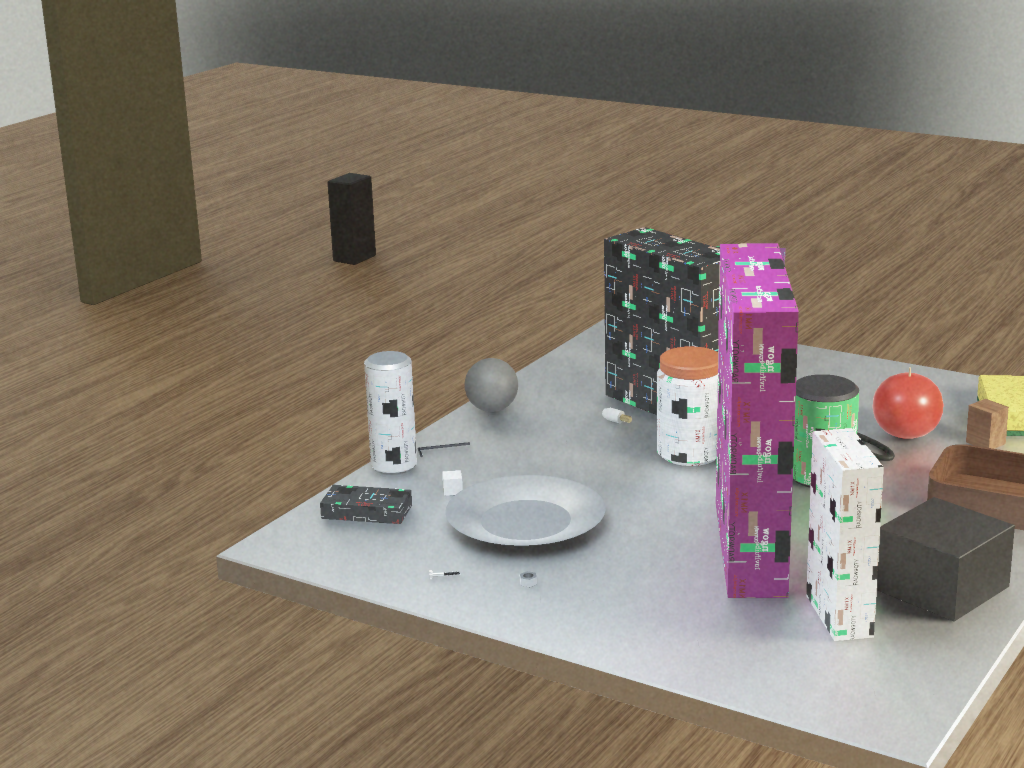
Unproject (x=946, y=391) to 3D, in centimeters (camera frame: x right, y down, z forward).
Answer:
(54.3, 0.9, 212.3)

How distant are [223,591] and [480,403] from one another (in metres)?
1.295

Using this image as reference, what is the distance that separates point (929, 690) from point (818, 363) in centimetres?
79.5

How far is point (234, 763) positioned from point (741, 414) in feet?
4.607

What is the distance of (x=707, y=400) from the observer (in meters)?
1.906

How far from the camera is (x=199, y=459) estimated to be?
3.783 metres

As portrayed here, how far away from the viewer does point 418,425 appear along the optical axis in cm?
392.6

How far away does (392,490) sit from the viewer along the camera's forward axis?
185.4 cm

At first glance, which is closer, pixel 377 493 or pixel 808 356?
pixel 377 493

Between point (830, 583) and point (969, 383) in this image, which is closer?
point (830, 583)

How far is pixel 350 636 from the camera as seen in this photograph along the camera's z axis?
9.975 ft

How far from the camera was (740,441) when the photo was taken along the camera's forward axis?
1.589 m

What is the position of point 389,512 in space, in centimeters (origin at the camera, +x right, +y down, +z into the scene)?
(-13.1, 13.8, 181.8)

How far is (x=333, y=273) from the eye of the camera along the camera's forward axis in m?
5.006

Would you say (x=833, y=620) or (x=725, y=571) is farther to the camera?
(x=725, y=571)

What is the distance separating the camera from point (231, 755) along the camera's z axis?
8.871 ft

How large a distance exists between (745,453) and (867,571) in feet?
0.511
